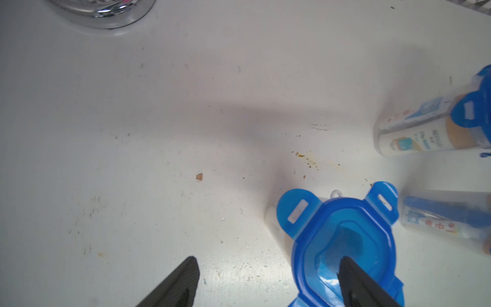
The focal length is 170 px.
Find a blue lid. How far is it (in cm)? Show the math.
Position in the image: (341, 227)
Edge pixels: (292, 249), (394, 243)
Size in the image = √((394 - 292)² + (249 - 243)²) = 102 px
True size ≈ 8.5 cm
Depth = focal length × true size / size in the image = 170 × 8.5 / 102 = 14.2 cm
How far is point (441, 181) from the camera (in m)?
0.335
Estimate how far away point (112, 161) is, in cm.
23.0
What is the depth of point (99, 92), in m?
0.231
